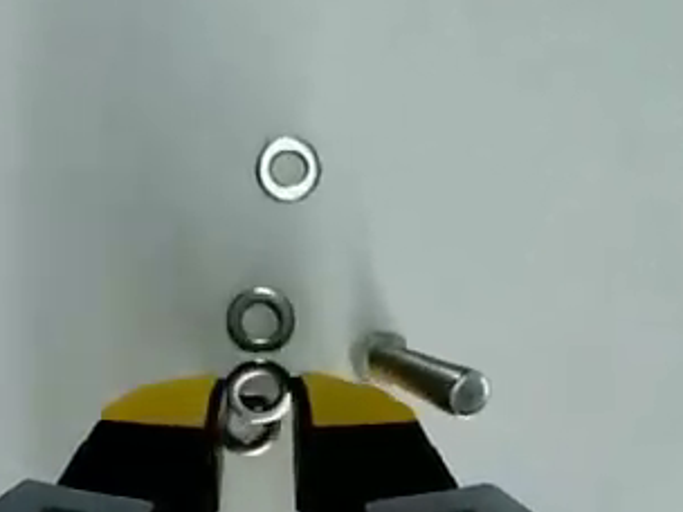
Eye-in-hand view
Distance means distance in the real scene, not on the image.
Prompt: The point at (221, 337) is how far from the point at (592, 351)? No need to be exact.
Response: 134 millimetres

Prompt: So how far away from us is the point at (95, 382) in this picture? No need to be exact.
Response: 125 millimetres

Prompt: The point at (221, 337) is how far from the camera? No need to be exact.
Response: 134 millimetres

